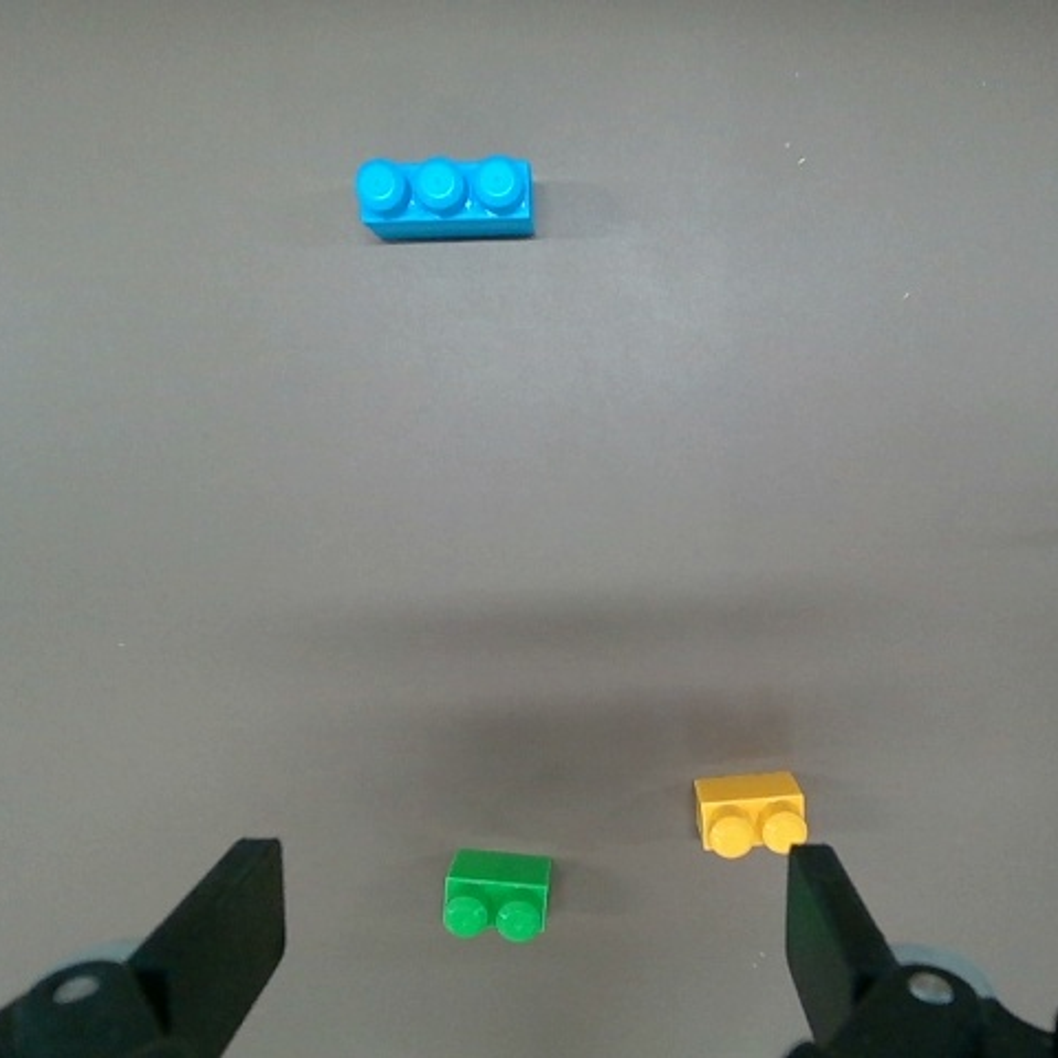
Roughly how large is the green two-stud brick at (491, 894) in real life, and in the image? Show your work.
Real size ≈ 6.2 cm
Edges: (447, 890), (548, 901)
Size in pixels = √((548 - 447)² + (901 - 890)²) = 102 px
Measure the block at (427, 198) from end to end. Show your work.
Real size ≈ 9.4 cm
Edges: (358, 198), (532, 198)
Size in pixels = 532 - 358 = 174 px
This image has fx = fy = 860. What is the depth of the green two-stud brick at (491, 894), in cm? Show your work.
Distance from the camera = focal length · real size / size in pixels = 860 · 6.2 / 102 = 52.3 cm
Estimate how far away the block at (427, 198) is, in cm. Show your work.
Distance from the camera = focal length · real size / size in pixels = 860 · 9.4 / 174 = 46.5 cm
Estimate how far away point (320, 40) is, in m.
0.49
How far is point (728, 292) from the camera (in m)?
0.51
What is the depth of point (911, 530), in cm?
52.9
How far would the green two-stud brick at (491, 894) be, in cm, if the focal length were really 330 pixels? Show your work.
Distance from the camera = focal length · real size / size in pixels = 330 · 6.2 / 102 = 20.1 cm
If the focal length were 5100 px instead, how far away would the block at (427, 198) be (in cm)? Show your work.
Distance from the camera = focal length · real size / size in pixels = 5100 · 9.4 / 174 = 275.5 cm
